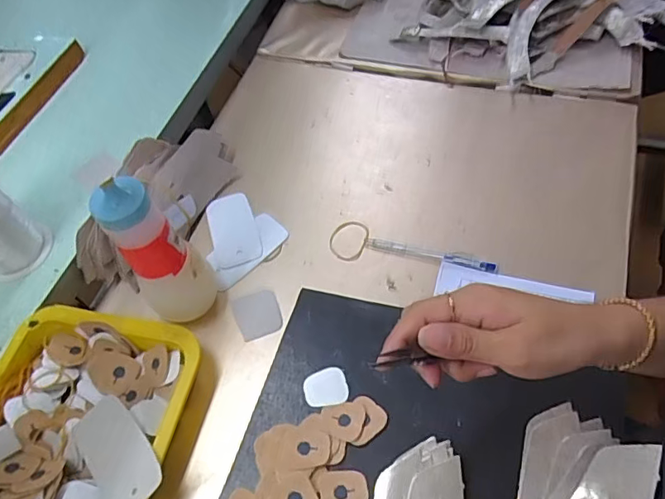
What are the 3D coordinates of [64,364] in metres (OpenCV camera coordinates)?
(-0.267, 0.115, 0.512)

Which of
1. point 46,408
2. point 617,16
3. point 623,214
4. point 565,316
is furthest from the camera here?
point 617,16

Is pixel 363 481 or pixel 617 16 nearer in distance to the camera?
pixel 363 481

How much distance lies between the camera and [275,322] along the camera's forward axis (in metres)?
0.528

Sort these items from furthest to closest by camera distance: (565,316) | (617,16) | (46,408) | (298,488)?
(617,16) → (46,408) → (298,488) → (565,316)

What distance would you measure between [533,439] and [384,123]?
1.348 ft

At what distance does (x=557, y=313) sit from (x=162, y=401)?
14.05 inches

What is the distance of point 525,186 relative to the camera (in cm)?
59.8

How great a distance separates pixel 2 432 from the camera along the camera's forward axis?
46.1cm

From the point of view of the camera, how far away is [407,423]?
0.442 meters

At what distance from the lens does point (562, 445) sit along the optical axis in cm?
41.5

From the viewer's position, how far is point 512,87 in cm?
66.9

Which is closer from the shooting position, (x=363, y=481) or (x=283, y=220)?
(x=363, y=481)

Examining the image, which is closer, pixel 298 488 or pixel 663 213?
pixel 298 488

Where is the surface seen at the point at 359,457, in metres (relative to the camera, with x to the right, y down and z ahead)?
(0.022, 0.173, 0.428)

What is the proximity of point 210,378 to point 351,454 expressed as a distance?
0.541 feet

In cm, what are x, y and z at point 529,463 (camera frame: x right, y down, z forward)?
(15.8, 17.1, 41.0)

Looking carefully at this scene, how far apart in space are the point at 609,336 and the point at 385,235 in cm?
29.4

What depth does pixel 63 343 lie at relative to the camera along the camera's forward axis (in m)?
0.523

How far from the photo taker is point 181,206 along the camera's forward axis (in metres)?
0.586

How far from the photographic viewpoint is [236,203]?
616mm

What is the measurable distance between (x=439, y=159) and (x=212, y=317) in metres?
0.324

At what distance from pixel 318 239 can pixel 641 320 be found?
336mm
